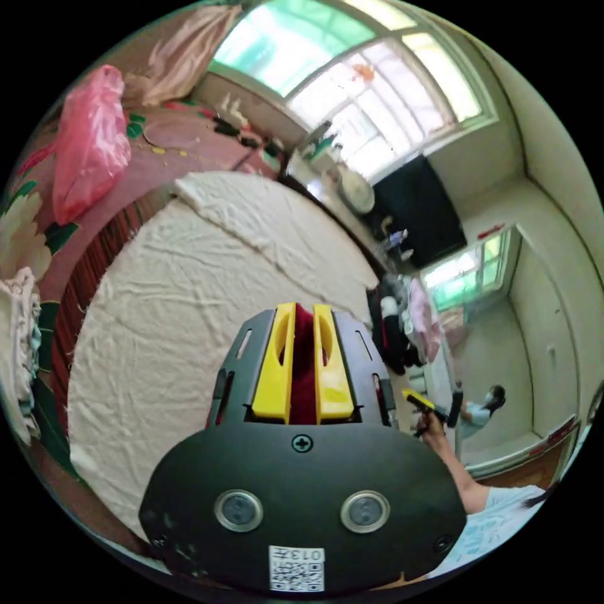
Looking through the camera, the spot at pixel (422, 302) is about 65 cm away.
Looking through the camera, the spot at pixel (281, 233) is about 54 cm away.
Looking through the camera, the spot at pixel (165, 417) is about 18 cm away.
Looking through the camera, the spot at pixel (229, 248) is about 38 cm away.
